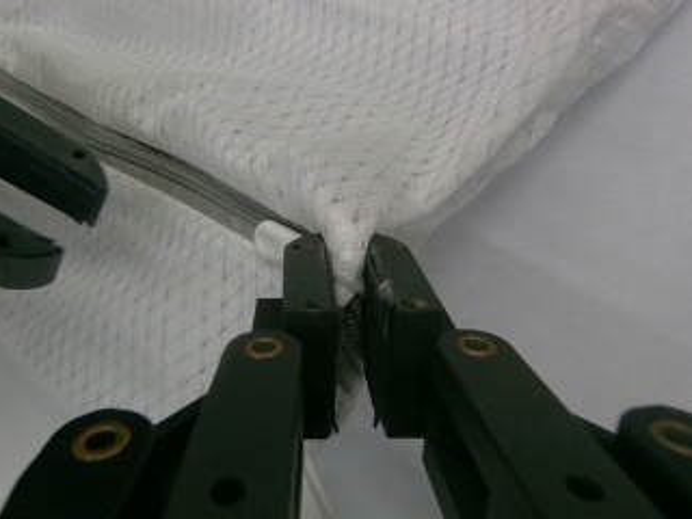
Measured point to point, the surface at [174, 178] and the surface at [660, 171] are 0.15m apart.
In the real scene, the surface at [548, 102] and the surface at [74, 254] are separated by 0.17m, point to point.
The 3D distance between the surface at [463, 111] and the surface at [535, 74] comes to 0.02m.
